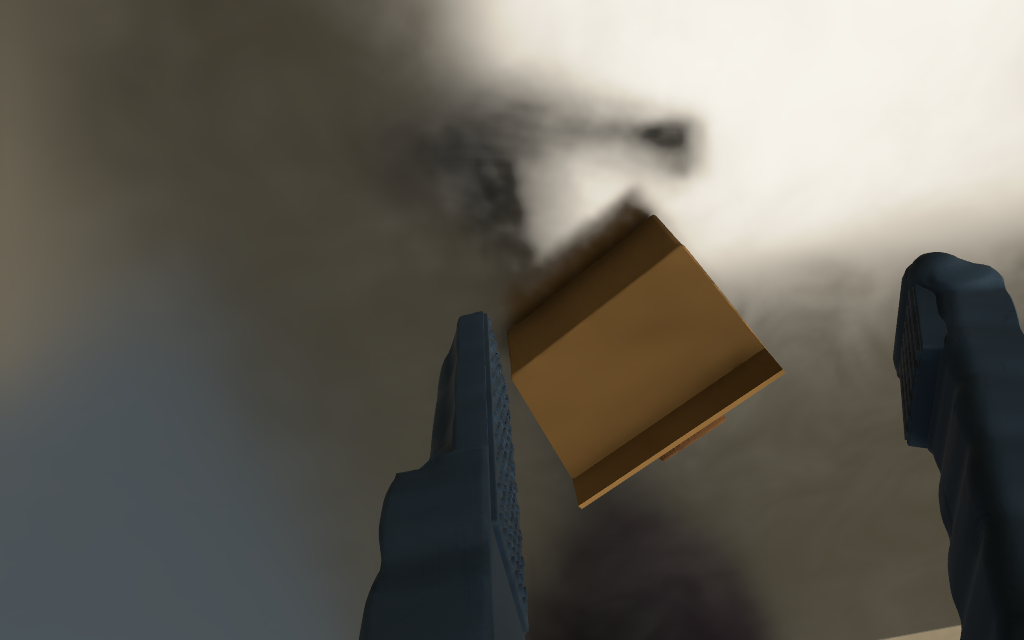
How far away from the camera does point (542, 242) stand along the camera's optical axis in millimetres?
273

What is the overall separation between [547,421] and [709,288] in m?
0.082

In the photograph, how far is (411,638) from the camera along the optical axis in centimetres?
9.5

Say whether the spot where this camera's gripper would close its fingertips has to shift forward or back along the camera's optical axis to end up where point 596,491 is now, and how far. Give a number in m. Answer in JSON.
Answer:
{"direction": "forward", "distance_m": 0.022}

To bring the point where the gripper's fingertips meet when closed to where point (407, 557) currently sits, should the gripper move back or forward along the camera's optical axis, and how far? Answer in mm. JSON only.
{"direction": "back", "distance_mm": 92}

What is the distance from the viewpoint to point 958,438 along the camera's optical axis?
121mm

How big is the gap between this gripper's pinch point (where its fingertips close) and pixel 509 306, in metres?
0.086

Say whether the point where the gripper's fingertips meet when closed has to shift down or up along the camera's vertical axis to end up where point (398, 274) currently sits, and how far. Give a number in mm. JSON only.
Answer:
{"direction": "up", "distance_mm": 32}

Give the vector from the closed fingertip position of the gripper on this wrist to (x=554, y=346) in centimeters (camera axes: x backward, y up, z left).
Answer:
(-4.8, 0.1, -2.1)

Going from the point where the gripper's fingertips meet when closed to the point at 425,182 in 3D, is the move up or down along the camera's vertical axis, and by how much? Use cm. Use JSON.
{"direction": "up", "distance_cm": 7.0}

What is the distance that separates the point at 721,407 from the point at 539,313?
0.321 feet

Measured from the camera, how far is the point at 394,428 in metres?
0.316

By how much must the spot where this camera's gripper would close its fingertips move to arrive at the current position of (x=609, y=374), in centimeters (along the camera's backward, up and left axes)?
(-3.6, -1.0, -4.2)

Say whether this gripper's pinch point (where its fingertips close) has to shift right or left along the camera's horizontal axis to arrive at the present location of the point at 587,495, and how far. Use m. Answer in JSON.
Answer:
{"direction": "right", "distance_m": 0.032}

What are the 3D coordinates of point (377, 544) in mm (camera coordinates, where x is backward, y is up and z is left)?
(-355, -131, 78)

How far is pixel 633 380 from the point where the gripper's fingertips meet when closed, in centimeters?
6.1

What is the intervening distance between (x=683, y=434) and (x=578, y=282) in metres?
0.088

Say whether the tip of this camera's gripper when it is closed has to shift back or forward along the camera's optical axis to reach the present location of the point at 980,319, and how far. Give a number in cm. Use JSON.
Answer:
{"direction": "back", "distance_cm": 6.0}

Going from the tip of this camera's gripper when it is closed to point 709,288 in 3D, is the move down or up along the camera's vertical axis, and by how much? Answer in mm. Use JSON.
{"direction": "up", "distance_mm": 24}

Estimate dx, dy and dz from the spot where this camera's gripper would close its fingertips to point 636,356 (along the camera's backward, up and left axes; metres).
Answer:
(-0.032, -0.002, -0.052)
